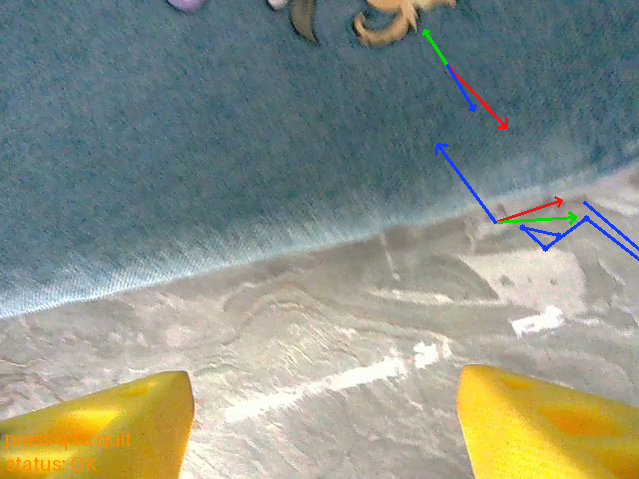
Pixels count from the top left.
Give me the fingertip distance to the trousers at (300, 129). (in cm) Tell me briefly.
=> About 7.4 cm.
